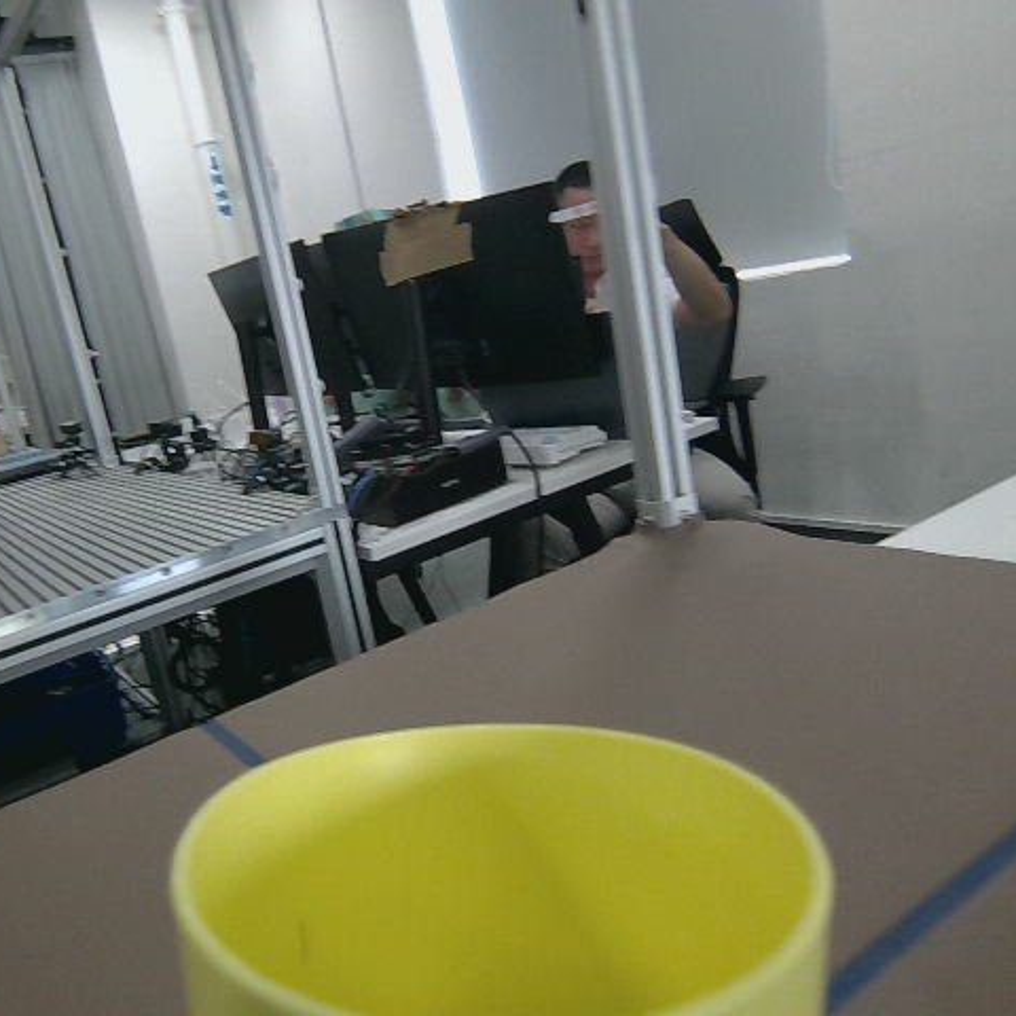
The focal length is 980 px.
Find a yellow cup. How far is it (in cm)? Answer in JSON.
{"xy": [511, 868], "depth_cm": 16.1}
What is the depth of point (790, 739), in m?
0.444
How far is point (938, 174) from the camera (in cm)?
241.5
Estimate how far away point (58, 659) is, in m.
1.094
